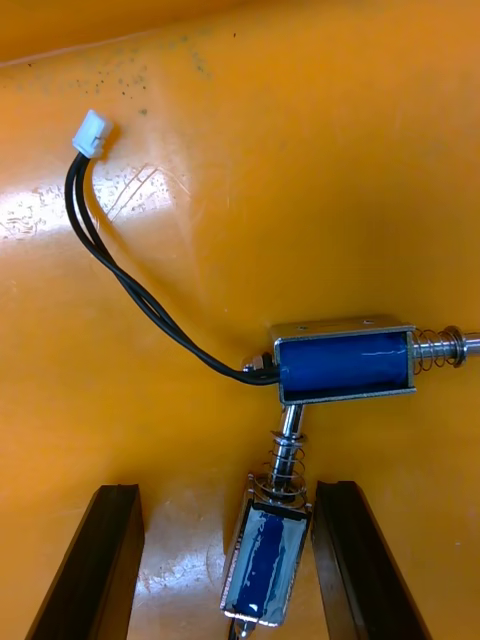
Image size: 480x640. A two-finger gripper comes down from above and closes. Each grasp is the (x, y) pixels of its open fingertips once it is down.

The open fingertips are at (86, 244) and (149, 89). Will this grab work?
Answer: No

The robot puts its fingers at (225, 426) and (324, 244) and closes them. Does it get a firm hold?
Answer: Yes

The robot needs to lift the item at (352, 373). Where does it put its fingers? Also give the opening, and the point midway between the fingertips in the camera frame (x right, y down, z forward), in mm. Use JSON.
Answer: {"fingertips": [[200, 403], [250, 262]], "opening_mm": 36, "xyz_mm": [-1, 6, 91]}

